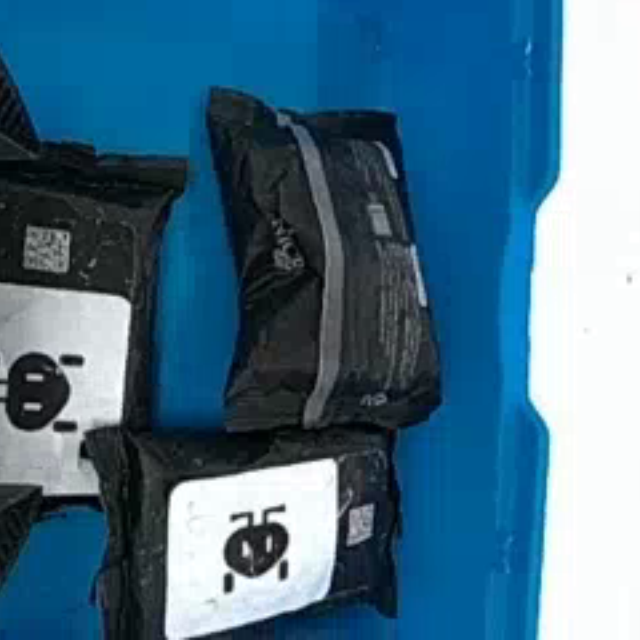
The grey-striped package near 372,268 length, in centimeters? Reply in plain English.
About 13.1 cm.
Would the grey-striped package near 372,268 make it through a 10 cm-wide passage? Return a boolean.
True
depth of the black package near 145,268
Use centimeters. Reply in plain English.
Maybe 19.9 cm.
